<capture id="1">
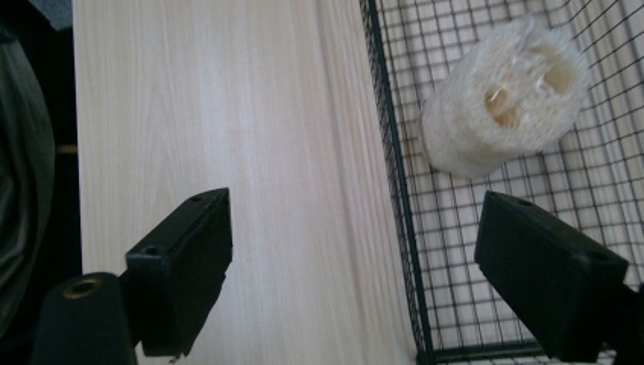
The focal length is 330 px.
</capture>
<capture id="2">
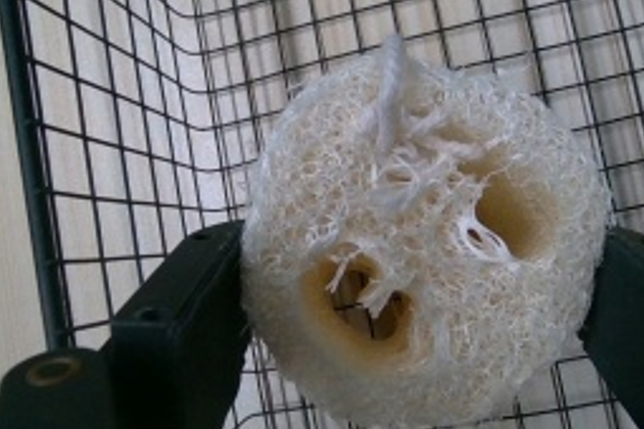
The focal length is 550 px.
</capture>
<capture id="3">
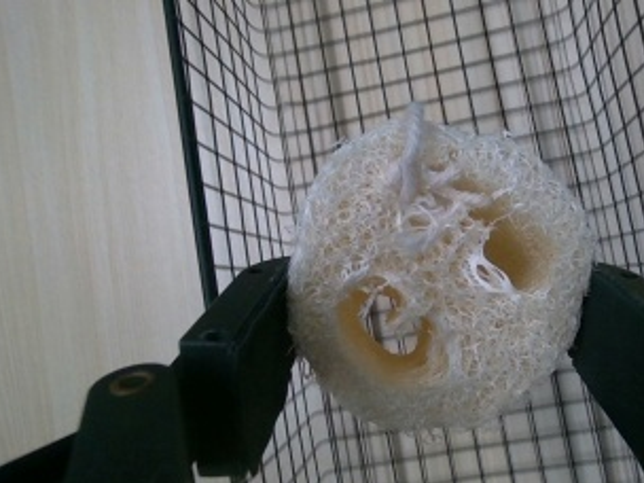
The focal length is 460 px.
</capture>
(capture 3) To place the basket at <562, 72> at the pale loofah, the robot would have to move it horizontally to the left in the image.
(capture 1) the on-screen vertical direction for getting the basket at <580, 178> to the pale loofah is up
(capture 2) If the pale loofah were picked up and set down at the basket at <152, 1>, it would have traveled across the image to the left.
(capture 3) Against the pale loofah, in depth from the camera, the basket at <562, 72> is farther.
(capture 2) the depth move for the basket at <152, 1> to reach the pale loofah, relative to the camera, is closer
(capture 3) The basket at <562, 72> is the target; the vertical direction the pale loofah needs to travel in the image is up.
